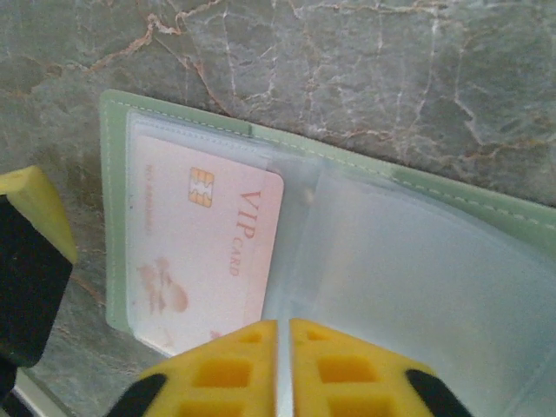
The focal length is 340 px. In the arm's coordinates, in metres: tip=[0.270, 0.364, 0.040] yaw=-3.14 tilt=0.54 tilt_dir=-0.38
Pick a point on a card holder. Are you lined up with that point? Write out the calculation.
Card holder: at (115, 209)
Spot straight below the gripper: (310, 302)
Error right in the picture: about -0.090 m
Error up in the picture: about 0.019 m
Picture right, in the arm's axes = (cos(yaw), sin(yaw)) = (cos(-3.14), sin(-3.14)) = (-1.000, -0.002)
Picture up, in the arm's axes = (-sin(yaw), cos(yaw)) = (0.002, -1.000)
Move = error right * picture right + error up * picture up = -0.090 * (-1.000, -0.002) + 0.019 * (0.002, -1.000) = (0.090, -0.019) m
Goal = tip + move = (0.270, 0.364) + (0.090, -0.019) = (0.360, 0.345) m
Length of the move = sqrt(0.090^2 + (-0.019)^2) = 0.092 m
Lined up (within 0.02 m)? 0.092 >= 0.02, so no
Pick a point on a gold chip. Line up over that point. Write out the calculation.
Gold chip: at (201, 186)
Spot straight below the gripper: (310, 302)
Error right in the picture: about -0.041 m
Error up in the picture: about 0.034 m
Picture right, in the arm's axes = (cos(yaw), sin(yaw)) = (cos(-3.14), sin(-3.14)) = (-1.000, -0.002)
Picture up, in the arm's axes = (-sin(yaw), cos(yaw)) = (0.002, -1.000)
Move = error right * picture right + error up * picture up = -0.041 * (-1.000, -0.002) + 0.034 * (0.002, -1.000) = (0.041, -0.034) m
Goal = tip + move = (0.270, 0.364) + (0.041, -0.034) = (0.311, 0.330) m
Length of the move = sqrt(0.041^2 + (-0.034)^2) = 0.053 m
Lined up already (within 0.02 m)? 0.053 >= 0.02, so no
